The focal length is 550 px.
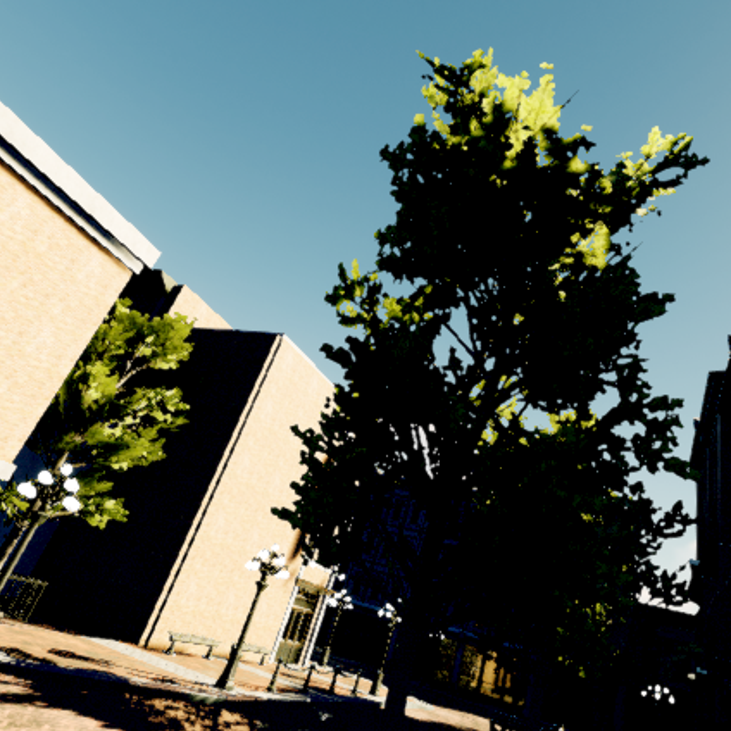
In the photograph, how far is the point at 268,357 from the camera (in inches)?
919

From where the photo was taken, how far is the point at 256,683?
18.3 meters

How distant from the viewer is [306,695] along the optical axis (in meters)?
18.5

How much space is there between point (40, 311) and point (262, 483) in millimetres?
11239

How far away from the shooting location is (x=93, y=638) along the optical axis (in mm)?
17972

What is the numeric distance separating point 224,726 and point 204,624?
978 centimetres

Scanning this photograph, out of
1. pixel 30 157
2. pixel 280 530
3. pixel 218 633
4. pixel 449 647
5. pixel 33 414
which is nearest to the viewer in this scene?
pixel 30 157

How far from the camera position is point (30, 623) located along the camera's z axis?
61.2 feet

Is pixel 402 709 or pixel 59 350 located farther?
pixel 59 350

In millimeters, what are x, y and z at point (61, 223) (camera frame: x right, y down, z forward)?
(-7836, -3814, 15318)

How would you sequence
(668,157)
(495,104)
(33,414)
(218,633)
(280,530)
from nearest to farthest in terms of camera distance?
1. (495,104)
2. (668,157)
3. (33,414)
4. (218,633)
5. (280,530)

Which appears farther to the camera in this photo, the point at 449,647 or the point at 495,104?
the point at 449,647

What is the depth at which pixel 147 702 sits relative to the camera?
12570mm

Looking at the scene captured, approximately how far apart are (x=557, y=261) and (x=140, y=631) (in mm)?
17812

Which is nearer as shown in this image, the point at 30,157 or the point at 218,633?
the point at 30,157

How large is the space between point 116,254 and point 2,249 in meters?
2.91

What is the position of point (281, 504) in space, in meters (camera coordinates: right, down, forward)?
(-3.37, 5.85, 24.79)

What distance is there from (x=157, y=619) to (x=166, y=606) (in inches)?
17.4

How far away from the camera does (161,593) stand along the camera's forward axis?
19.8 meters

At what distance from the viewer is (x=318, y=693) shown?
19.6m

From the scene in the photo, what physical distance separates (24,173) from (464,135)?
37.4ft

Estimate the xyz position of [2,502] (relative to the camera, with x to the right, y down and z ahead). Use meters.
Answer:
(-9.65, 3.61, 16.55)

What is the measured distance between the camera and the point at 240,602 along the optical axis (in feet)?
75.6
